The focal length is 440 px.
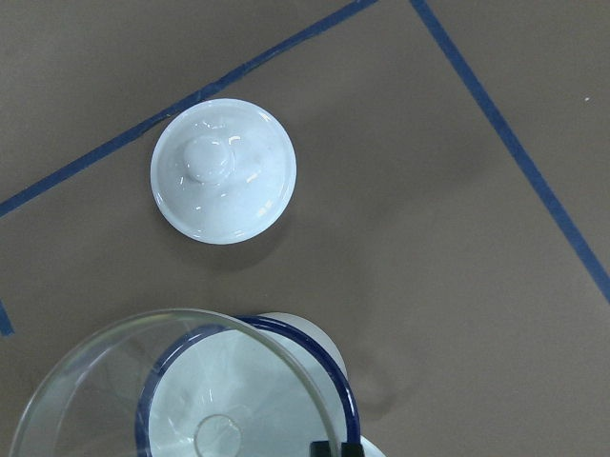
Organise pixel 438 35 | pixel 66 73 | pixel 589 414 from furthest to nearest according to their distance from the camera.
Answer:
1. pixel 66 73
2. pixel 438 35
3. pixel 589 414

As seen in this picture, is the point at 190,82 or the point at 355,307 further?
the point at 190,82

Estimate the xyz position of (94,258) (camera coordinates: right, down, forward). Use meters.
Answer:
(-0.153, 0.020, 0.322)

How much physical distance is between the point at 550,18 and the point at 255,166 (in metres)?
0.23

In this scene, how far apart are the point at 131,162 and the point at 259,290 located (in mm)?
135

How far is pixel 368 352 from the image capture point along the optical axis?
297 millimetres

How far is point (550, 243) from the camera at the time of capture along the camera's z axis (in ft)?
0.95

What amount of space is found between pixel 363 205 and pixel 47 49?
0.27m

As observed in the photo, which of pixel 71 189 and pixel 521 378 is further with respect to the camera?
pixel 71 189

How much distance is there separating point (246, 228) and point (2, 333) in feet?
0.65

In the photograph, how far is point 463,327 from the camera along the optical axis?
0.29 metres

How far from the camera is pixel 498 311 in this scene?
291 mm

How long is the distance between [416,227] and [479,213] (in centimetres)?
4.2

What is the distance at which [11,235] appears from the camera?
0.33 m

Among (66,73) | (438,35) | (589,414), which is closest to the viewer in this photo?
(589,414)

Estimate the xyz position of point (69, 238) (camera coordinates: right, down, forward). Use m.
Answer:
(-0.174, 0.006, 0.325)

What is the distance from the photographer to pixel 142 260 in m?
0.32

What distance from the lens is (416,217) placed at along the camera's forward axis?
302 mm

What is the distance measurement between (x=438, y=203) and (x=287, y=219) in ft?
0.34

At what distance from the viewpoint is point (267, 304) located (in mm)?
307

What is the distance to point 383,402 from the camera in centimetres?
29.3

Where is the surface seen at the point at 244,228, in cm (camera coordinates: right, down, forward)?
(-4.3, -0.2, 31.1)

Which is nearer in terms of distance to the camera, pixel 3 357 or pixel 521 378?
pixel 521 378
